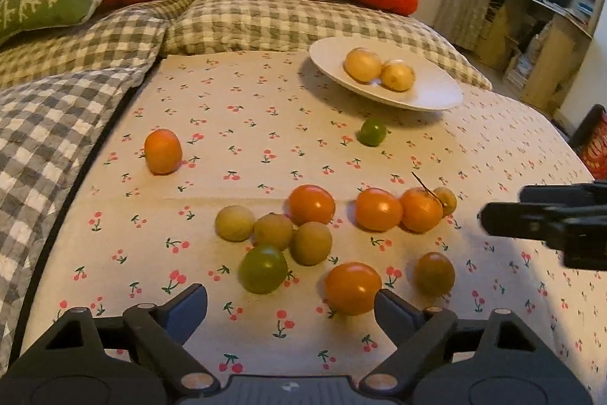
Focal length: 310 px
Q1. Test: the green fruit near x=263, y=268 width greater than 70 mm? Write 1 for yes and 0 for no.
A1. 0

Q2. Give the depth of the cherry-print cloth near x=236, y=113 relative to the camera. (Unit: millimetres)
A2. 328 mm

Q3. Which is nearer in depth, the green fruit near x=263, y=268 or the white plate near x=434, y=98?
A3. the green fruit

Q4. Which one's further back, the orange fruit near x=353, y=287 or the lone lime near x=371, y=131?
A4. the lone lime

